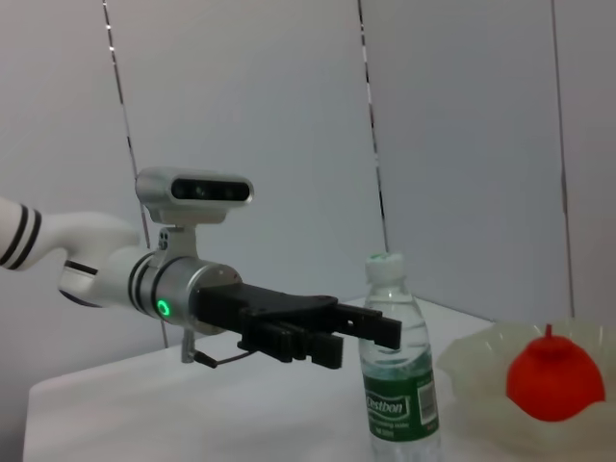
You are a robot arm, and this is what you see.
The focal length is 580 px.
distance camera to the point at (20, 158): 83 cm
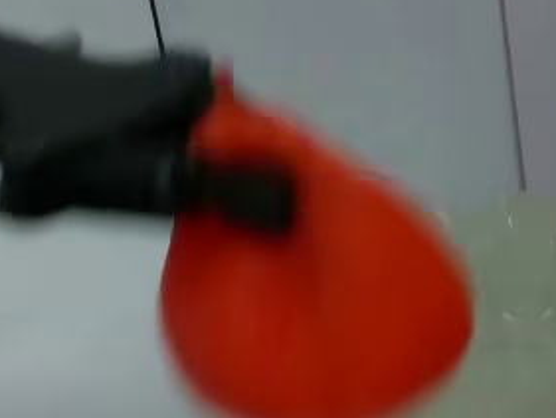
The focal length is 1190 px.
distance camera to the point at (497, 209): 65 cm
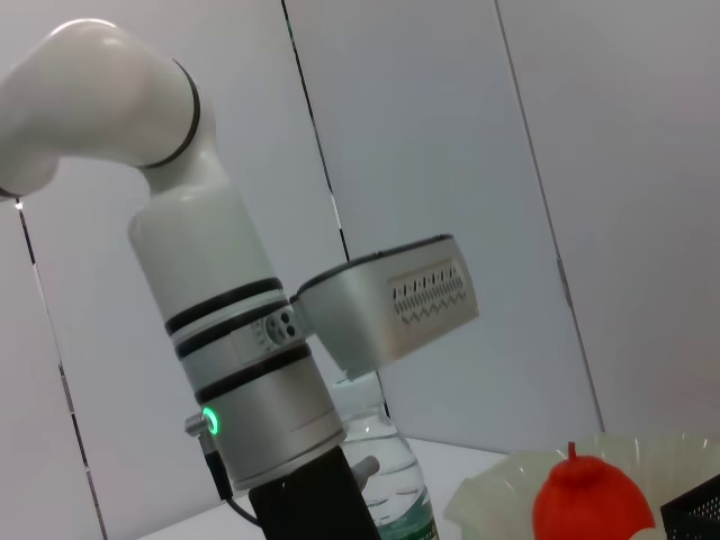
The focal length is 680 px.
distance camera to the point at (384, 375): 100 cm
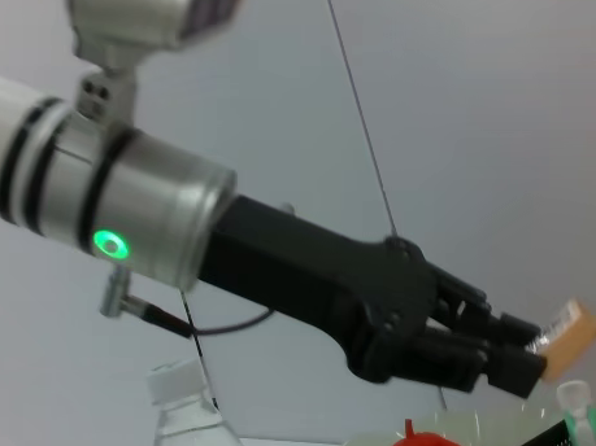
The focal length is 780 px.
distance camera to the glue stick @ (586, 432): 37 cm
